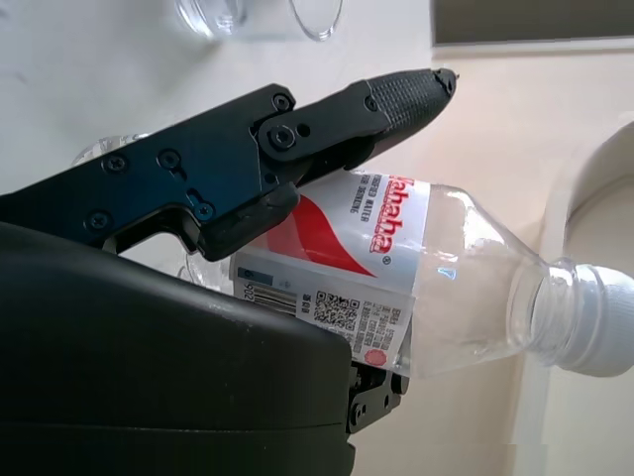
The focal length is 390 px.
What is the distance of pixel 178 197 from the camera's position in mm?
74

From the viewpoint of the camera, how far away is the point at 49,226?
66 millimetres

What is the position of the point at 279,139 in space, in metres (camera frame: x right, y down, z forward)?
(-0.010, -0.021, 0.082)

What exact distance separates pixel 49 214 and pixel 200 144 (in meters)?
0.03

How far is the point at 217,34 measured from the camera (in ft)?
0.89

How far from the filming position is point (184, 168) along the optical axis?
0.08 m

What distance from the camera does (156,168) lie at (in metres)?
0.07

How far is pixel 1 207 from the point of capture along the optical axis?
6.3 centimetres

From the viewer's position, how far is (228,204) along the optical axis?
7.7cm

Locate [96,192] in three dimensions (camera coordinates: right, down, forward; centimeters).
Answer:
(-4.1, -0.8, 6.9)

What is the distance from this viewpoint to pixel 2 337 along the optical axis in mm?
46

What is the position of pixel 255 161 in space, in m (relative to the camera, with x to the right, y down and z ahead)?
(-0.015, -0.016, 0.081)

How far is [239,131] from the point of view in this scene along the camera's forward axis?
0.265ft
